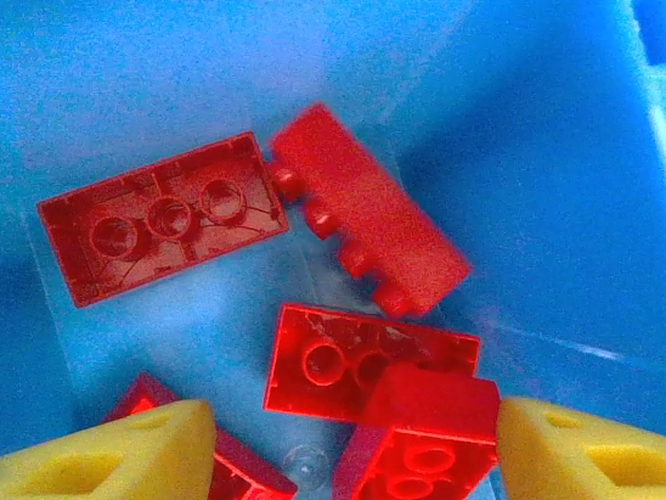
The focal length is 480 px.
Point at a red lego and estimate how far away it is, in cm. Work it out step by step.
Position in the image: (145, 224)
Endpoints: (57, 256), (268, 178)
Span in the image = √((268 − 57)² + (256 − 178)²) = 225 px
Actual span ≈ 6.3 cm
Depth = focal length × actual span ÷ span in the image = 480 × 6.3 ÷ 225 = 13.4 cm
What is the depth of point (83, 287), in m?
0.14
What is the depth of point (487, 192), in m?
0.12
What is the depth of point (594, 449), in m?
0.07
